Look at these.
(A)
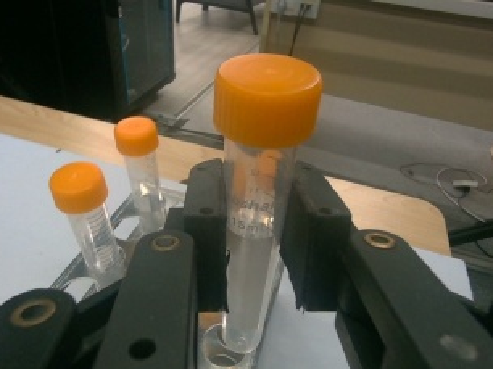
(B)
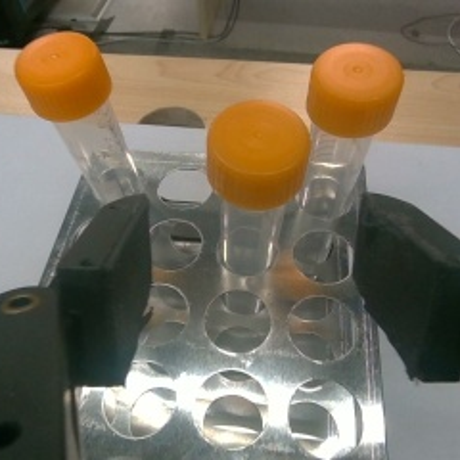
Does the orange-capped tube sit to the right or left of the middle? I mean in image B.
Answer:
right
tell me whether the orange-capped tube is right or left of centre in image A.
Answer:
left
